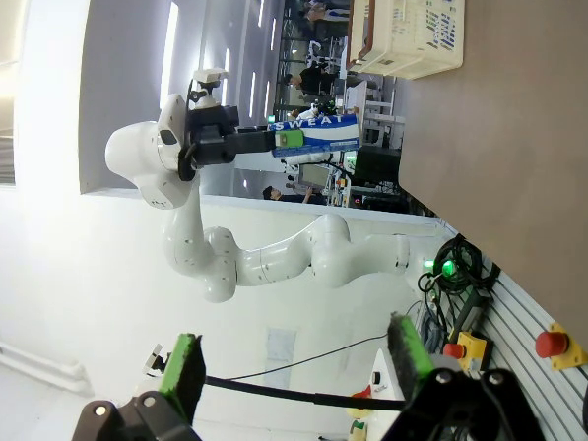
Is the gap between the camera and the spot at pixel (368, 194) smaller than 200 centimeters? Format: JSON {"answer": false}
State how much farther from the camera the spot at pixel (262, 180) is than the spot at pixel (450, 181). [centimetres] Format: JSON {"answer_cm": 471.4}
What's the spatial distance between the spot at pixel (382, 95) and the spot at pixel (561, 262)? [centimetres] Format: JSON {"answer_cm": 393.8}
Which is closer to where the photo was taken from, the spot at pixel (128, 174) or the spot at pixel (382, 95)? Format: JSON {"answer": "spot at pixel (128, 174)"}
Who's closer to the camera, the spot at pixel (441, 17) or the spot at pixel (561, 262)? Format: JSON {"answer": "spot at pixel (561, 262)"}
